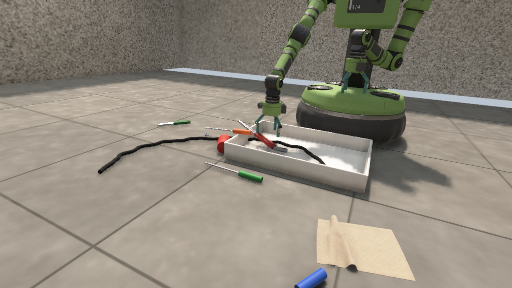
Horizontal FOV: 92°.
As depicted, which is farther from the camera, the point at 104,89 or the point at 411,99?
the point at 411,99

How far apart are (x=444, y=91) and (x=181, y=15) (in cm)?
389.2

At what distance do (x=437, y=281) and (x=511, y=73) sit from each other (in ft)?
10.537

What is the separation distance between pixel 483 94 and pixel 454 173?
2503 millimetres

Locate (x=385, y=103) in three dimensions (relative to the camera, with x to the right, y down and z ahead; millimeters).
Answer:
(605, -189, 1155)

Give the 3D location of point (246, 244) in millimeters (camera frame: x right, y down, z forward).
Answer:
(-23, 242, 597)

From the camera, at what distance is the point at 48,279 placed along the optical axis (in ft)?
1.606

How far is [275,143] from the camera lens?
1.178 metres

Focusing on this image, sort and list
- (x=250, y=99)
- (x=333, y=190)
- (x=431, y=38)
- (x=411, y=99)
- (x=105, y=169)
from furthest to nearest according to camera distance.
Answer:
(x=431, y=38), (x=411, y=99), (x=250, y=99), (x=105, y=169), (x=333, y=190)

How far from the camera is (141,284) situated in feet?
1.601

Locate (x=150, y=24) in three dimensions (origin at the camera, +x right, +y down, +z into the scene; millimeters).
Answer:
(-1528, -1731, 3581)

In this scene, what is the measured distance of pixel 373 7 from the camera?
1113 mm

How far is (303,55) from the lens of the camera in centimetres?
340.7

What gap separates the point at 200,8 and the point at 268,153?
373.9cm

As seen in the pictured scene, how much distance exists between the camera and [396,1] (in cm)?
107.2

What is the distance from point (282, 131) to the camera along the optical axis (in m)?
1.285

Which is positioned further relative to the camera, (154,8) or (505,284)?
(154,8)

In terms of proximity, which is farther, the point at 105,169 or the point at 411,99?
the point at 411,99

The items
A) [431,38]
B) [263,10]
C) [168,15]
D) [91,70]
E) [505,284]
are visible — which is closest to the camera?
[505,284]

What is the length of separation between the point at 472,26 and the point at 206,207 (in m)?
3.343

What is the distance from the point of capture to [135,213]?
0.685m

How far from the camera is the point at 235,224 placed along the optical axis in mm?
661

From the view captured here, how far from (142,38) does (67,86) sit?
1.527 metres
